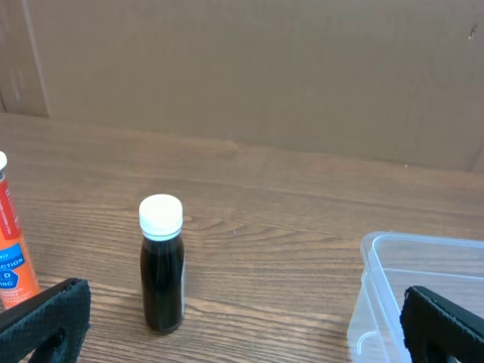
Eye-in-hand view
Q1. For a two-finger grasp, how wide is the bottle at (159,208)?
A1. ~3.1 centimetres

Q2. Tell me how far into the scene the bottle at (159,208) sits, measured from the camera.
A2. ~22.9 centimetres

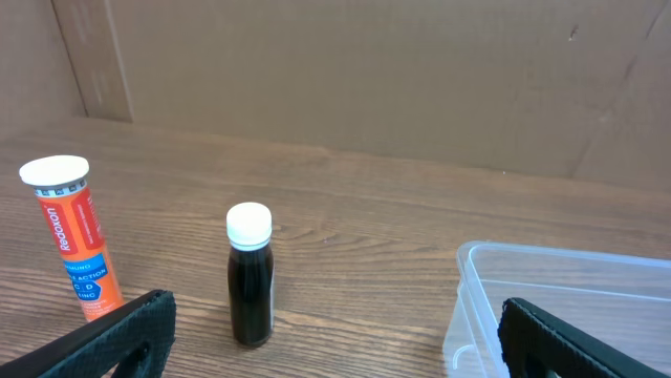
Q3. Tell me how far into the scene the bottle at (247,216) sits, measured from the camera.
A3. ~22.9 centimetres

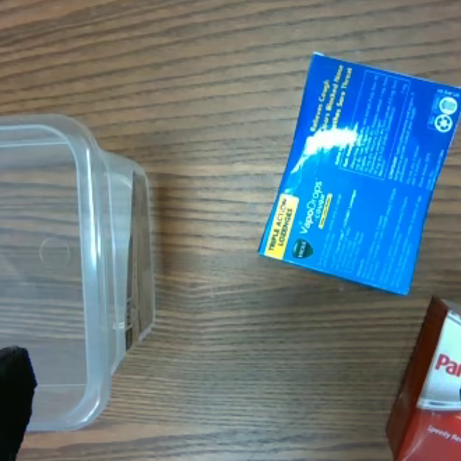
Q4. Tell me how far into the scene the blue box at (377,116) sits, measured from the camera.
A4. ~23.5 centimetres

